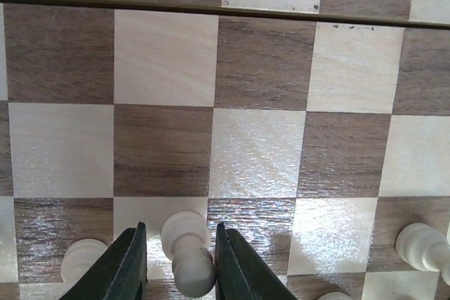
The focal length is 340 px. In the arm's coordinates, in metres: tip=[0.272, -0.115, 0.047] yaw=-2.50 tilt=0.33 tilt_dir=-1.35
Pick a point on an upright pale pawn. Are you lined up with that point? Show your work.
Upright pale pawn: pixel (188, 251)
Spot straight below the gripper: (182, 245)
Error right in the image ≈ 0.000 m
Error up in the image ≈ 0.002 m
Image right, in the arm's axes = (cos(yaw), sin(yaw)) = (cos(-2.50), sin(-2.50)) = (-0.801, -0.598)
Image up, in the arm's axes = (-sin(yaw), cos(yaw)) = (0.598, -0.801)
Move = error right * image right + error up * image up = 0.000 * (-0.801, -0.598) + 0.002 * (0.598, -0.801) = (0.001, -0.002) m
Goal = tip + move = (0.272, -0.115) + (0.001, -0.002) = (0.273, -0.117) m
Distance to move = sqrt(0.001^2 + (-0.002)^2) = 0.002 m
Lined up (within 0.02 m)? 0.002 < 0.02, so yes
